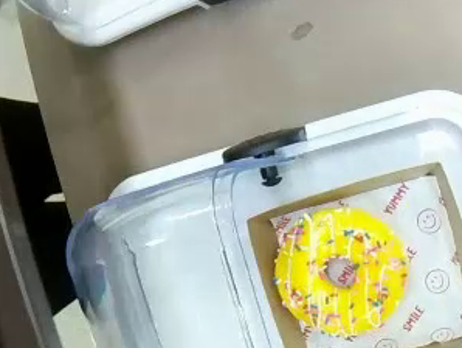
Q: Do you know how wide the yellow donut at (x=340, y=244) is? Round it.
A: Approximately 9 centimetres.
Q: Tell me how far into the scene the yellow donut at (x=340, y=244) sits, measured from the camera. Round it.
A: That's 38 centimetres.
